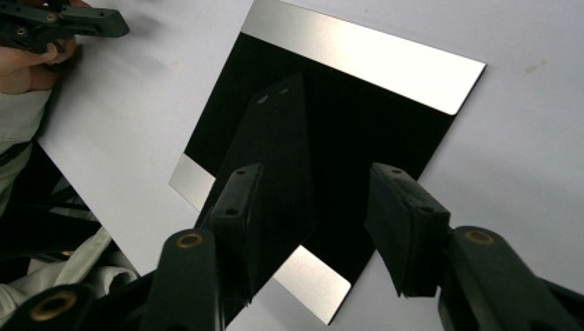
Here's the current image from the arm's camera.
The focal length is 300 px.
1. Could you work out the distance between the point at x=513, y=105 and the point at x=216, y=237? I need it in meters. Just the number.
0.147
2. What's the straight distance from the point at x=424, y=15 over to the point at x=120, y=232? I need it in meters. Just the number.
0.288
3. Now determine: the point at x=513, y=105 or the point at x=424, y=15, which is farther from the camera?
point at x=424, y=15
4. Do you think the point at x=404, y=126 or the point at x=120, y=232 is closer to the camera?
point at x=404, y=126
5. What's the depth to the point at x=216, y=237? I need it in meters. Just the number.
0.070
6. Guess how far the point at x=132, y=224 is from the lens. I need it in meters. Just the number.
0.261
